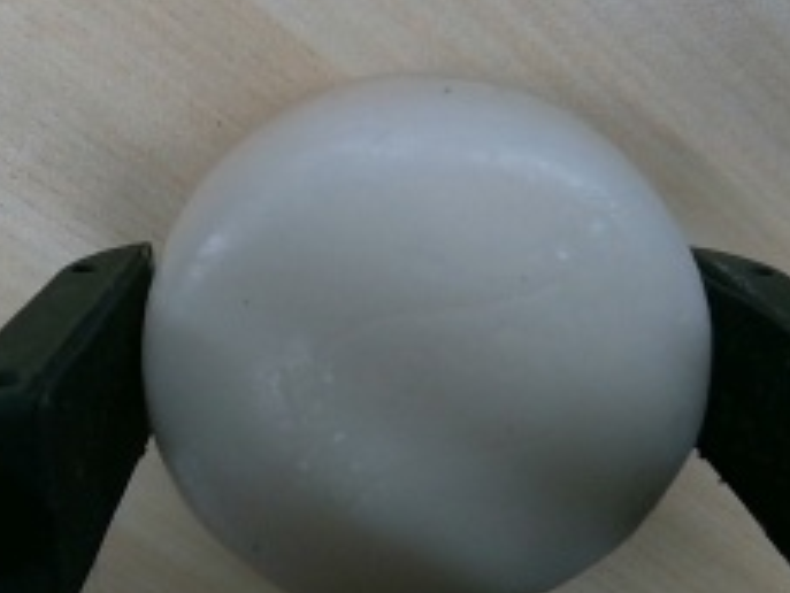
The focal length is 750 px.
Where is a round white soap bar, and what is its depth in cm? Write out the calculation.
Pixel: (426, 322)
Opposite edges: (146, 349), (708, 349)
Span in the image = 708 − 146 = 562 px
Actual span ≈ 5.6 cm
Depth = focal length × actual span / span in the image = 750 × 5.6 / 562 = 7.5 cm
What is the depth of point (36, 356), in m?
0.067
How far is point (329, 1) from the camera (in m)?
0.105
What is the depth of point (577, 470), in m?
0.072
